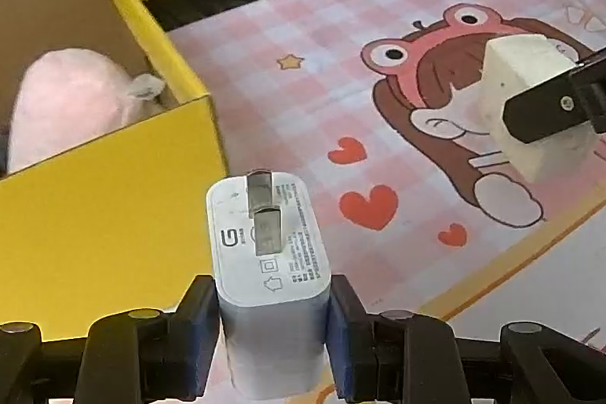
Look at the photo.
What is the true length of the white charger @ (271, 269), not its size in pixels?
6.0 centimetres

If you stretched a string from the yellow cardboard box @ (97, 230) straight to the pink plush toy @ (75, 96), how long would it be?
7.8 centimetres

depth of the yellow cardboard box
23.8 centimetres

